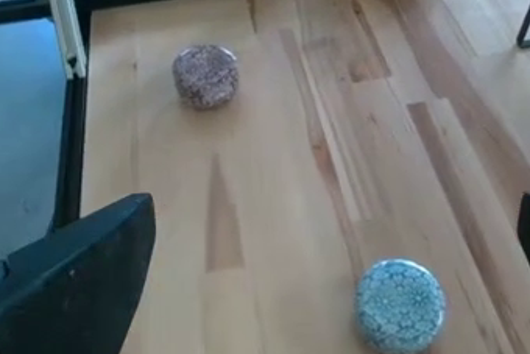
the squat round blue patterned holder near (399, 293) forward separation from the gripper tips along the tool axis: 19.3 cm.
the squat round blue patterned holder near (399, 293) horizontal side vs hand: Right.
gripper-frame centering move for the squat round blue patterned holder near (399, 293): Right 5.9 cm, then down 18.0 cm.
